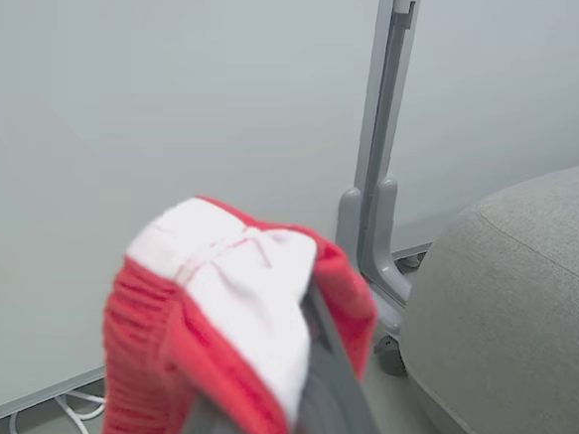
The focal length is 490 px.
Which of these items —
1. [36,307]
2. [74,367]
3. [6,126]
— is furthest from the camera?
[74,367]

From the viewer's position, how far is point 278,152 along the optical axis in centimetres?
64.8

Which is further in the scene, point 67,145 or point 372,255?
point 372,255

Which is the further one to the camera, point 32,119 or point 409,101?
point 409,101

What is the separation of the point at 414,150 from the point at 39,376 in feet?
2.095

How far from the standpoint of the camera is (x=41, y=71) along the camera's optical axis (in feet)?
1.481

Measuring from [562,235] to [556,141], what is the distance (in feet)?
2.257

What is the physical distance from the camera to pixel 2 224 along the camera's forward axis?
1.604ft

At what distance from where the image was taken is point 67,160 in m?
0.499

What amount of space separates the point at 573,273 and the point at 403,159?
41.0 cm

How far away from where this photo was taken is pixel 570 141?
107.5cm

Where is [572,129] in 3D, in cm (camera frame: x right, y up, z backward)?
(61.3, 18.9, -105.4)

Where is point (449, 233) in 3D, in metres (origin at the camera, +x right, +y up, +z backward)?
(0.181, -0.019, -0.549)

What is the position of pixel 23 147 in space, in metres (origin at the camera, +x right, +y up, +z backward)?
(-0.256, 0.067, -0.470)

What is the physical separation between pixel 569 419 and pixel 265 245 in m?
0.441

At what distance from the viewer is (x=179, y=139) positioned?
1.837ft

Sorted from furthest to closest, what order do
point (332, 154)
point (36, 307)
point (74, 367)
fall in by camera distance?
point (332, 154) > point (74, 367) > point (36, 307)

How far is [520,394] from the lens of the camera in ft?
1.485

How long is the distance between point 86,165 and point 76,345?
0.785 ft

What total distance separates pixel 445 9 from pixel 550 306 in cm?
46.4

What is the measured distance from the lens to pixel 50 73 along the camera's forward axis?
0.457 m

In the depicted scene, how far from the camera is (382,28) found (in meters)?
0.656

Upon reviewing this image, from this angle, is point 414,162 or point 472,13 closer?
point 472,13
